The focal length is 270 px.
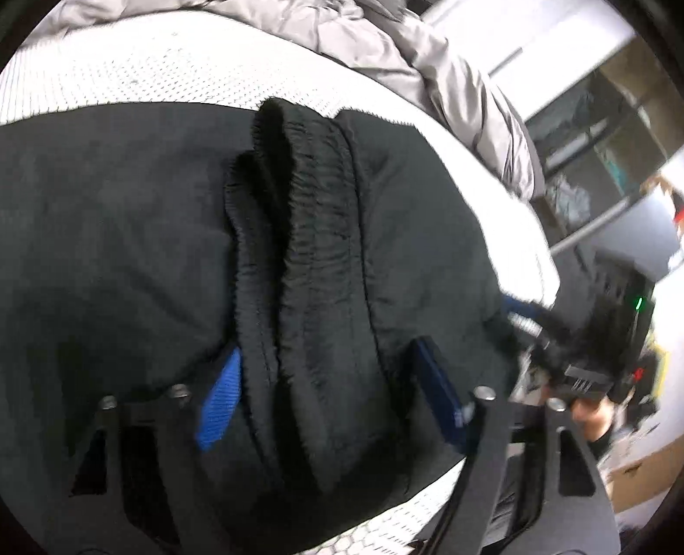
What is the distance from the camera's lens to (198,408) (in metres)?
0.067

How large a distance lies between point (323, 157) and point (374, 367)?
0.324 ft

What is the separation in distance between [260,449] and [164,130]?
191mm

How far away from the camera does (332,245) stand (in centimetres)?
11.3

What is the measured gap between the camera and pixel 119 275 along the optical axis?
8.6cm

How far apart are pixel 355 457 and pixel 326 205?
0.376ft

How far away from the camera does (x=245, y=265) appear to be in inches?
4.39

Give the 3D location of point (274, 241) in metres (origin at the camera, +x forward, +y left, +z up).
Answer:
(0.116, 0.030, 0.016)

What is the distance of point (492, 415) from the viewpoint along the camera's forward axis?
6.6cm

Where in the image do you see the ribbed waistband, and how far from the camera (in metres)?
(315,238), 0.107 metres

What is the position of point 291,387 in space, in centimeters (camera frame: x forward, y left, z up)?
(9.8, 2.0, -4.4)

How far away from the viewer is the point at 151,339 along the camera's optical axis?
9.1 cm

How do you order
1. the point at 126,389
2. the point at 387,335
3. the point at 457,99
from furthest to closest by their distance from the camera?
the point at 457,99 → the point at 387,335 → the point at 126,389

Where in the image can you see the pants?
(121, 219)

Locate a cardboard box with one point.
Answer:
(645, 473)

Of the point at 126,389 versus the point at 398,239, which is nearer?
the point at 126,389

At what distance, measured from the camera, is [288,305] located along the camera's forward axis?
0.340 ft

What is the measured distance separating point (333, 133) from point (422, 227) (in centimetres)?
7.2

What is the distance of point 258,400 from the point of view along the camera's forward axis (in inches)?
3.87

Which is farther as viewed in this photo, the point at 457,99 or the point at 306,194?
the point at 457,99
